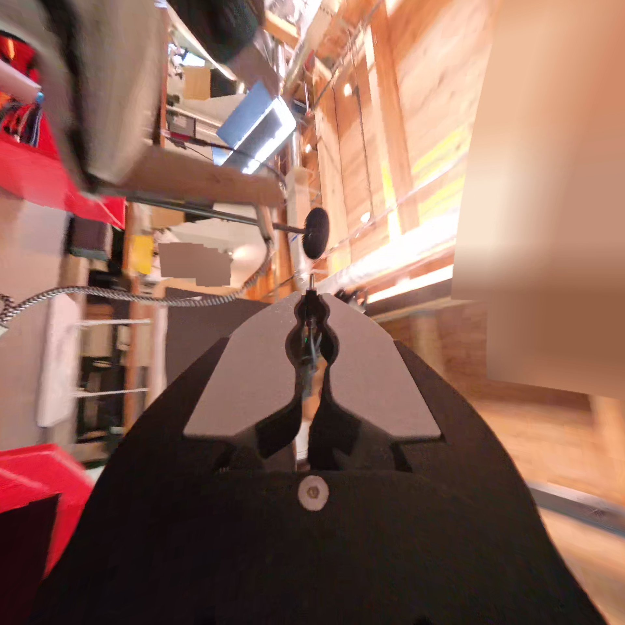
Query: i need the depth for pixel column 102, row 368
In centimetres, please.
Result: around 179.1 centimetres
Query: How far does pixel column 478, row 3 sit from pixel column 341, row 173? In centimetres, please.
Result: around 223.5 centimetres
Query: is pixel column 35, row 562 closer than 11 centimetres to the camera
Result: no
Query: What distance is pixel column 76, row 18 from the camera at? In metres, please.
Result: around 0.075 metres
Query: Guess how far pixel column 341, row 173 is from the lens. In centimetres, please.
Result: around 434.7 centimetres
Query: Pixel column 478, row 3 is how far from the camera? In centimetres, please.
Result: around 256.4 centimetres
